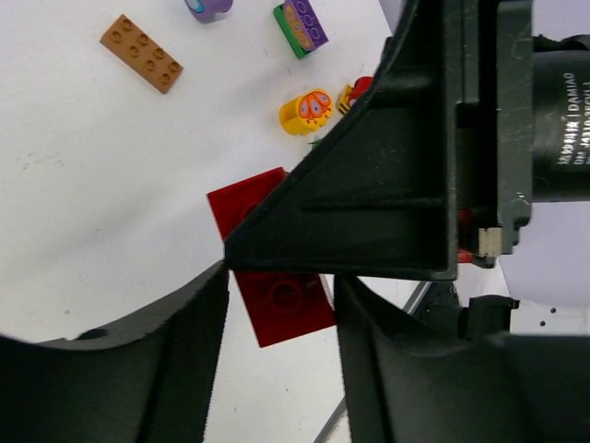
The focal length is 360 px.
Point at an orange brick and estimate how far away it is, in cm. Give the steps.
Pixel: (141, 54)
Endpoints: (131, 68), (154, 41)
Apparent span = sqrt((154 - 131)**2 + (68 - 41)**2) = 35 px
Real span ~ 3.3 cm
Depth = focal length * real span / apparent span = 360 * 3.3 / 35 = 33.9 cm
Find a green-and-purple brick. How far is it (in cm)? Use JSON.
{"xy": [300, 26], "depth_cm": 41.5}
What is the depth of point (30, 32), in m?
0.268
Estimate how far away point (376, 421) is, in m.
0.072
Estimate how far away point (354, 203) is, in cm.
11.8
